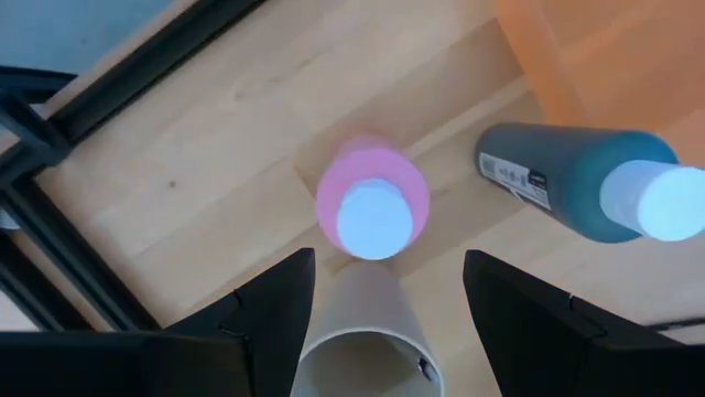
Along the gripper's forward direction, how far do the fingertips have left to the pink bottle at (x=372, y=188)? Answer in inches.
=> 1.0 in
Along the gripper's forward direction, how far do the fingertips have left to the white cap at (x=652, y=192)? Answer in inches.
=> 0.8 in
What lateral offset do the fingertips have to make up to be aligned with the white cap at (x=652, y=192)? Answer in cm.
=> right: 9.3 cm
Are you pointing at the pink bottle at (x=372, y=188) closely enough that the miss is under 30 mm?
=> yes
